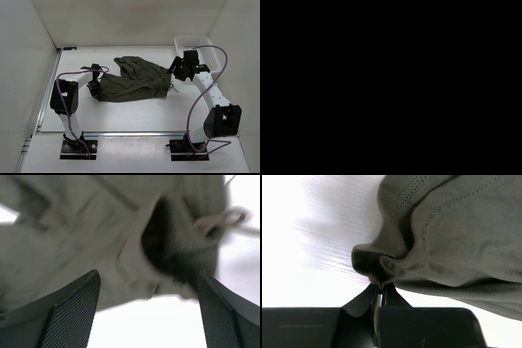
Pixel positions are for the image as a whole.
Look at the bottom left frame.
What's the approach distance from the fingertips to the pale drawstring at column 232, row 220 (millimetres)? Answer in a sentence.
Depth-wise, along the approach, the pale drawstring at column 232, row 220 lies in front of the fingers by 119 mm.
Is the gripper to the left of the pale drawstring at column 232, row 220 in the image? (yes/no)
Yes.
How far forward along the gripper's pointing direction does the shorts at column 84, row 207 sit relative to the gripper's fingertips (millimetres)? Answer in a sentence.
In the gripper's forward direction, the gap from the tips to the shorts at column 84, row 207 measures 189 mm.
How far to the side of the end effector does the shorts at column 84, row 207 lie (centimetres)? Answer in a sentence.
I need to move sideways to line up with the shorts at column 84, row 207, and the move is 10.4 cm to the left.
